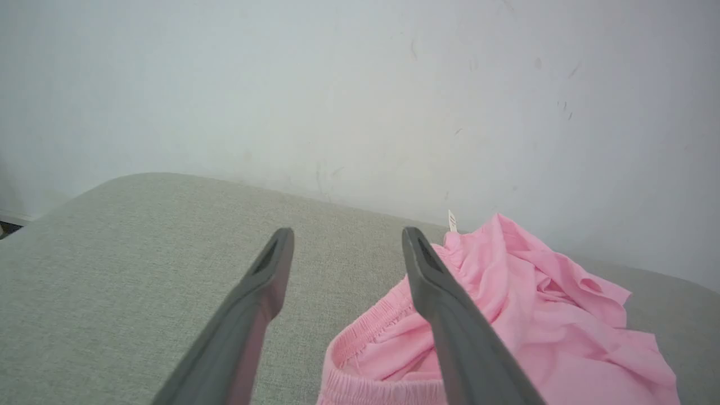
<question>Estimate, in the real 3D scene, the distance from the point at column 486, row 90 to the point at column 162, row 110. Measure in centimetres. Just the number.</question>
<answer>58.1</answer>
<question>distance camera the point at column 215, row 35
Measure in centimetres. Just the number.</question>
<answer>44.8</answer>
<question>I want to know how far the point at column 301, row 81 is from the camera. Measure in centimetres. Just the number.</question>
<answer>47.7</answer>
